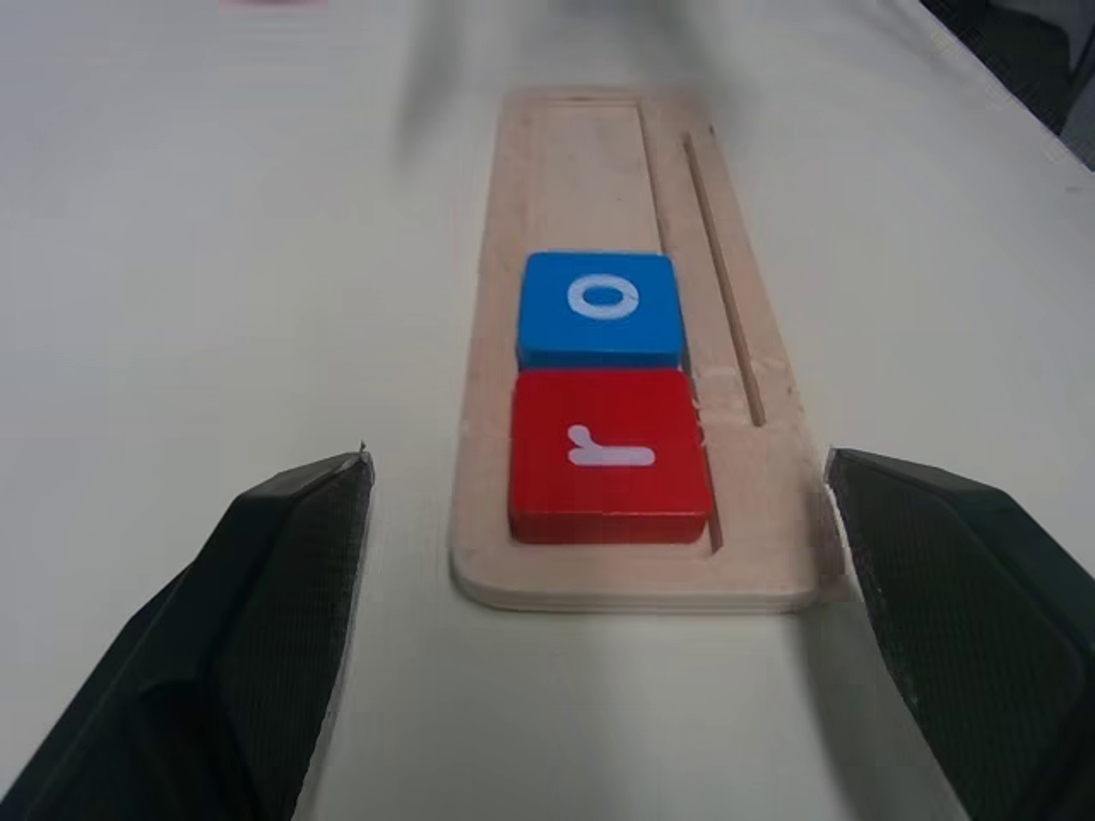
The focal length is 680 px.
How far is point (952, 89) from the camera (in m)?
0.24
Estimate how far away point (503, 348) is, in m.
0.14
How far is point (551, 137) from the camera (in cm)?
20.3
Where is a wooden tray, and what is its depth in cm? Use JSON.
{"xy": [603, 170], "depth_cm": 19.2}
